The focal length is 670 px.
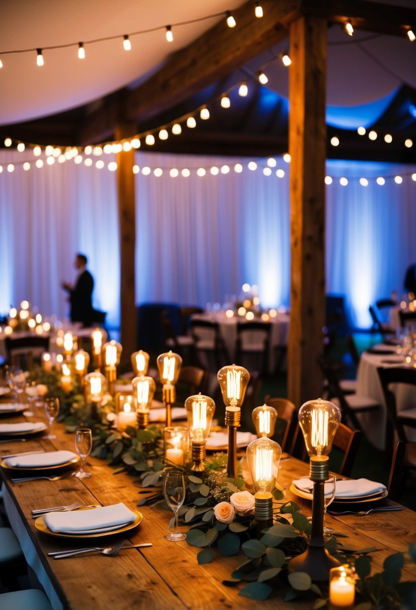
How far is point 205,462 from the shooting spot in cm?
217

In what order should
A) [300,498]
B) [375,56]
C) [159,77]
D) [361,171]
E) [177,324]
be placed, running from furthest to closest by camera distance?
[361,171], [177,324], [159,77], [375,56], [300,498]

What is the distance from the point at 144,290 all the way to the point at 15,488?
9.96 meters

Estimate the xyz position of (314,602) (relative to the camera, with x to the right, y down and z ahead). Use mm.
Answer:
(222, 621, 1407)

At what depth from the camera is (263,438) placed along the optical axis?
1.72 m

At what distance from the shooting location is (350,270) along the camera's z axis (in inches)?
545

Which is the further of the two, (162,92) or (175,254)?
(175,254)

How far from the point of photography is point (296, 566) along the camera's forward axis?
1471mm

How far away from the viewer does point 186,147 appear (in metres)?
12.1

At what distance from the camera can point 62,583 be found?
149 centimetres

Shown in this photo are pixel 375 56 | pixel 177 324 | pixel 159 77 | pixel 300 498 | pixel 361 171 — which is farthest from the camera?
pixel 361 171

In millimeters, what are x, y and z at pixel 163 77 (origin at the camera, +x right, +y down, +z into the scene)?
(-478, -2435, 7219)

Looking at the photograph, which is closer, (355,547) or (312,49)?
(355,547)

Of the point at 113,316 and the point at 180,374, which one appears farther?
the point at 113,316

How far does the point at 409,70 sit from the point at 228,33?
75.2 inches

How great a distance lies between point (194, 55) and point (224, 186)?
632cm

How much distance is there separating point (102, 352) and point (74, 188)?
8799mm

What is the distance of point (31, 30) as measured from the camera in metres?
4.61

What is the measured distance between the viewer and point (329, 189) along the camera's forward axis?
13672 millimetres

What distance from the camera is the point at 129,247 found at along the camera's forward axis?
8359 millimetres

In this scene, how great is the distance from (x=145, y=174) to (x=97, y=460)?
1001cm

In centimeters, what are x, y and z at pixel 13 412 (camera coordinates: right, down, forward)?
(-96, 53, 332)

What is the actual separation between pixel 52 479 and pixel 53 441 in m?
0.54
